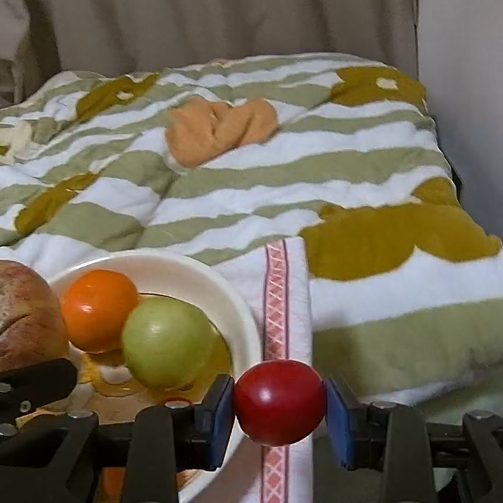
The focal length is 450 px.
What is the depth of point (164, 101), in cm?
95.3
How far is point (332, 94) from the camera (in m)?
0.878
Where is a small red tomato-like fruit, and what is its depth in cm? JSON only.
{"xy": [278, 396], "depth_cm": 12.8}
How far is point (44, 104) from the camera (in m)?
1.040
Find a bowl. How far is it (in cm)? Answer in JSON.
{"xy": [156, 272], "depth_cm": 30.5}
